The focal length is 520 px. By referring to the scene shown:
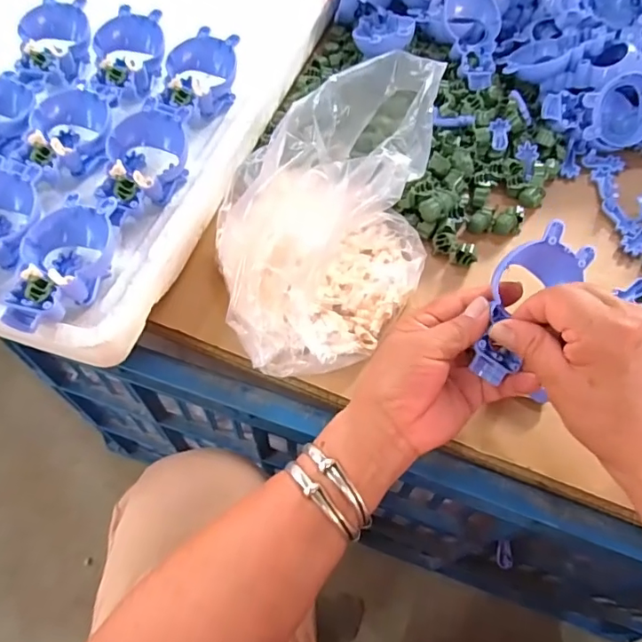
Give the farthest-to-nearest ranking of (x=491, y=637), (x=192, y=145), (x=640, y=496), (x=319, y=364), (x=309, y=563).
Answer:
1. (x=491, y=637)
2. (x=192, y=145)
3. (x=319, y=364)
4. (x=309, y=563)
5. (x=640, y=496)

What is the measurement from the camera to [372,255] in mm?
423

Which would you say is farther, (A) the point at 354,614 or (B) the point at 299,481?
(A) the point at 354,614

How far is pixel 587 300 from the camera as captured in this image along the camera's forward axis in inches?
10.35

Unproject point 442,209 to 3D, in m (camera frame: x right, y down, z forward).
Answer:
(0.100, -0.092, 0.427)

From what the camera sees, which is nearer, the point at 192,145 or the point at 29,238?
the point at 29,238

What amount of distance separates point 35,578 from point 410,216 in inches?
27.62

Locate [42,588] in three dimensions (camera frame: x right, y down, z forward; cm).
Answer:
(-38.2, 36.7, 70.9)

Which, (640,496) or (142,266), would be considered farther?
(142,266)

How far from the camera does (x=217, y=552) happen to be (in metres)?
0.28

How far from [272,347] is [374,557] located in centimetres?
49.9

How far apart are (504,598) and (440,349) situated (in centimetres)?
54.7

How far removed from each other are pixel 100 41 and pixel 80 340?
292 millimetres

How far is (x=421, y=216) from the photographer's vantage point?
433mm

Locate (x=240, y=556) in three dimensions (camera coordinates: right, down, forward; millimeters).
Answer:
(-44, 129, 279)

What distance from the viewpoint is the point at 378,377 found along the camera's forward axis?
313 mm

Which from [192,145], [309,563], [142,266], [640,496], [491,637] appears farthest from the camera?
[491,637]

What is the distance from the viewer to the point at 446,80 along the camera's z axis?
0.52 meters

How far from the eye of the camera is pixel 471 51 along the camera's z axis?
1.698 ft

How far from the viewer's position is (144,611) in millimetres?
272

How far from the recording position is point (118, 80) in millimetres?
453

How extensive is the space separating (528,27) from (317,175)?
37.0 centimetres

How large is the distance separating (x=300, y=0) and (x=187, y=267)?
0.32 meters
